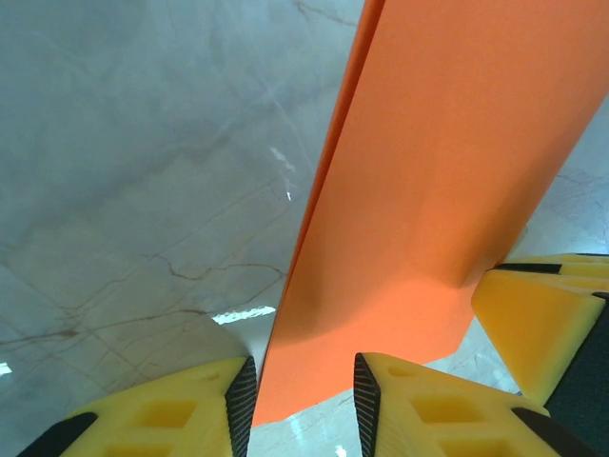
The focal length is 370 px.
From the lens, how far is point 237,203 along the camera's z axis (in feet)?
0.217

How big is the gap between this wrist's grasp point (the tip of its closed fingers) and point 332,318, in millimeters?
16

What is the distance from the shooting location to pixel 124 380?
7.3 centimetres

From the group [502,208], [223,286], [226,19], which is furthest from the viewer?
[502,208]

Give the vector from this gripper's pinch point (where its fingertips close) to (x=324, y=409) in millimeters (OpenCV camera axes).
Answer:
(8, 26, 33)

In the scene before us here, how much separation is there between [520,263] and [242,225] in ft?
0.377

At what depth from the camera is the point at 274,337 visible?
0.091 m

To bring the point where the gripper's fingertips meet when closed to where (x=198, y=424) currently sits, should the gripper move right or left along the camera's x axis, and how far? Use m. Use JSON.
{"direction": "left", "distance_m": 0.017}

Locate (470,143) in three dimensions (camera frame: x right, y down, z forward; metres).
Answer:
(0.043, -0.022, 0.093)

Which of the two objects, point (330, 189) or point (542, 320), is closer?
point (330, 189)

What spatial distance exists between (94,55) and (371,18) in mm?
43

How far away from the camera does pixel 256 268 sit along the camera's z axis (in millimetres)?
76

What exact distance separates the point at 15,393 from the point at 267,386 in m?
0.056

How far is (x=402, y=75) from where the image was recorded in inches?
2.79

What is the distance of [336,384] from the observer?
120 mm

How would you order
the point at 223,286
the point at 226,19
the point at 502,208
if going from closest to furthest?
the point at 226,19 → the point at 223,286 → the point at 502,208

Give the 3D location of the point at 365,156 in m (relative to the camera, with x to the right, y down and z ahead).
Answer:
(0.014, -0.015, 0.077)

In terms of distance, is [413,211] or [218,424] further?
[413,211]

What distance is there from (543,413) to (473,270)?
2.88 inches

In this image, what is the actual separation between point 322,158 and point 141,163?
0.032m

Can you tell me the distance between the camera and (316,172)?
72 millimetres

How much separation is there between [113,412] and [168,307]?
1.9 centimetres

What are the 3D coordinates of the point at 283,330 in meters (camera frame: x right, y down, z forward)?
(-0.004, 0.025, 0.091)

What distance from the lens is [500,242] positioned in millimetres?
131

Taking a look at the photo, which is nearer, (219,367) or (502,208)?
(219,367)

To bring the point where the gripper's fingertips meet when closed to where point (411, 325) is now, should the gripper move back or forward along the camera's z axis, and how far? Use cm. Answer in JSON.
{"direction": "forward", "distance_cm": 3.4}

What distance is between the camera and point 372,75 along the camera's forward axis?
0.067 meters
